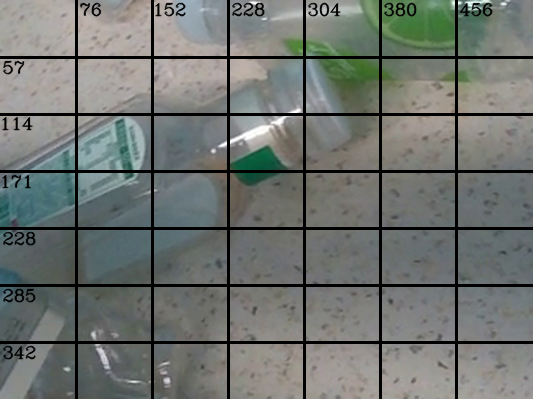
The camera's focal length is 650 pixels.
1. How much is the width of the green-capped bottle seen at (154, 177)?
2.5 inches
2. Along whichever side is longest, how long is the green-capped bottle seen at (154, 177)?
5.5 inches
